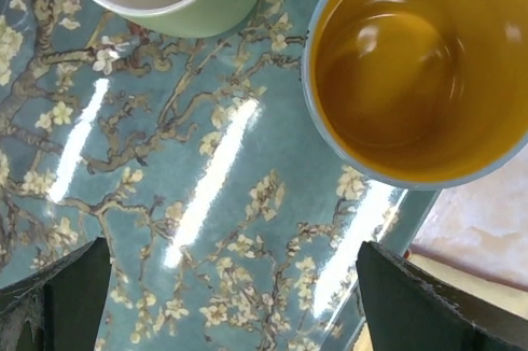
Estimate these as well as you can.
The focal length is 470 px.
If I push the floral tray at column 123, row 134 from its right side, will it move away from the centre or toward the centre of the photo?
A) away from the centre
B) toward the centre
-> A
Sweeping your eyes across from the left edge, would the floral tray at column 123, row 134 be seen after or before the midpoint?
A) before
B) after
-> A
